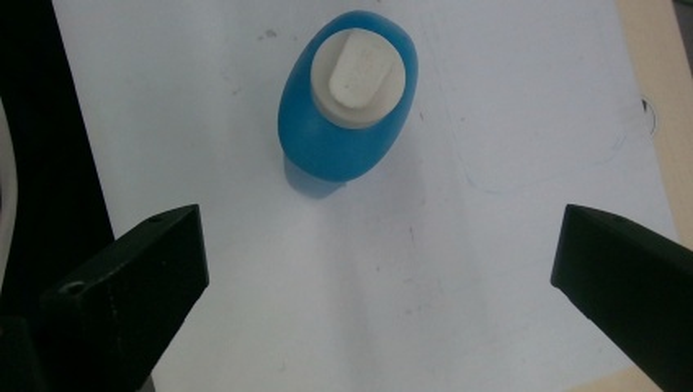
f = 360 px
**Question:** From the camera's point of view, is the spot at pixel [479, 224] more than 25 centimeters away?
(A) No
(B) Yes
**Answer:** B

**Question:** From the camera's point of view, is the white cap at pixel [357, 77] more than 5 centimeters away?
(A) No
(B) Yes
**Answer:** B

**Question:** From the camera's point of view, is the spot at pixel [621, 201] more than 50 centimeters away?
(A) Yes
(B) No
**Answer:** B

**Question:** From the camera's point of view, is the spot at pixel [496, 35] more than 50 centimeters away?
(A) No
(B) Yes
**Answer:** A

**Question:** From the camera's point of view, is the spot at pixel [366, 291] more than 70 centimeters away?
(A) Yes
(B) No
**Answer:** B

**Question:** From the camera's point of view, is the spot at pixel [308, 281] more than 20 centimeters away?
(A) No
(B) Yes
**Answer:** B

